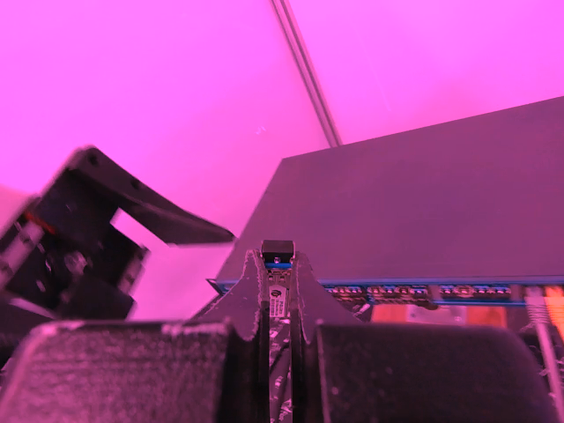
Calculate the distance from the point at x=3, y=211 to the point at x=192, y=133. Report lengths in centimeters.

61.2 centimetres

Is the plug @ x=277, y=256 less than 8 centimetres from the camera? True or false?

False

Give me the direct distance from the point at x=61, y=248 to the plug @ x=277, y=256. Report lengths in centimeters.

18.3 centimetres

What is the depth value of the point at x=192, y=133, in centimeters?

80.1 centimetres

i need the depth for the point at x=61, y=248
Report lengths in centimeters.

23.6 centimetres

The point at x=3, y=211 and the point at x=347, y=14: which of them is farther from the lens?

The point at x=347, y=14

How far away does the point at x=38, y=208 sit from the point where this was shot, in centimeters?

21.8 centimetres

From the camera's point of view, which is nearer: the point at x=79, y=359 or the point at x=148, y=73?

The point at x=79, y=359

